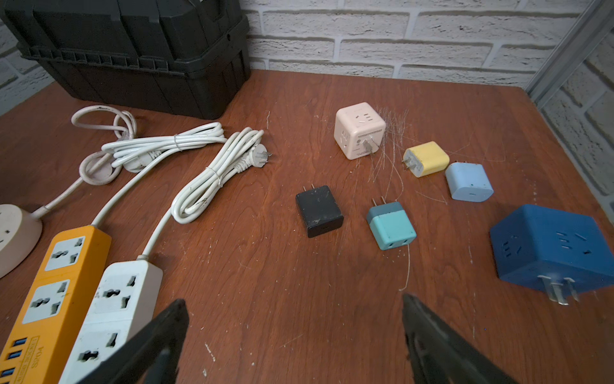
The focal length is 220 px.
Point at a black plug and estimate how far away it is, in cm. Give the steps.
Pixel: (319, 211)
Opposite edges: (312, 188), (327, 231)
Apparent span = √((327 − 312)² + (231 − 188)²) = 46 px
Actual span ≈ 5.5 cm
Depth = focal length × actual span / apparent span = 220 × 5.5 / 46 = 26.3 cm
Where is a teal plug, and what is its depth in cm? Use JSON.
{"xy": [391, 225], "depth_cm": 25.6}
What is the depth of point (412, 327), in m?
0.095
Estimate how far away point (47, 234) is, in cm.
28.8
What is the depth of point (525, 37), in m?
0.412
